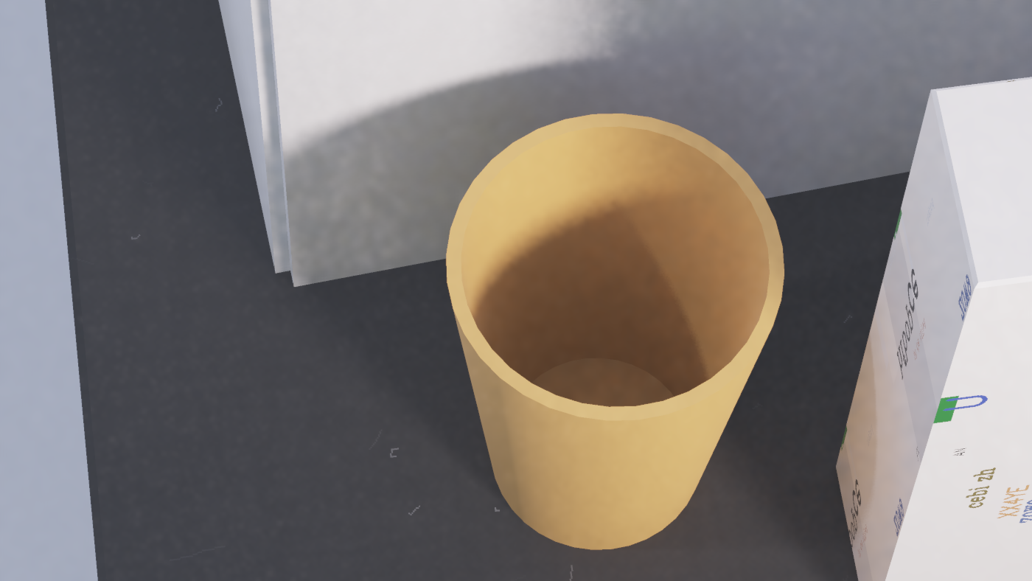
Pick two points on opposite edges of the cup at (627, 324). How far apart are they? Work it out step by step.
Actual size ≈ 6.6 cm
Edge pixels: (466, 364), (782, 286)
Size in the image = √((782 - 466)² + (364 - 286)²) = 325 px
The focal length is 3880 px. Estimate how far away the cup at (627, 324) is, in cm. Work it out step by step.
Depth = focal length · actual size / size in the image = 3880 · 6.6 / 325 = 78.8 cm
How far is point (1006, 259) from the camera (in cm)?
69.0
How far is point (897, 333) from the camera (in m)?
0.77
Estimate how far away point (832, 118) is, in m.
0.87
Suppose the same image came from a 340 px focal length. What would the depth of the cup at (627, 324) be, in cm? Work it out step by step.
Depth = focal length · actual size / size in the image = 340 · 6.6 / 325 = 6.9 cm
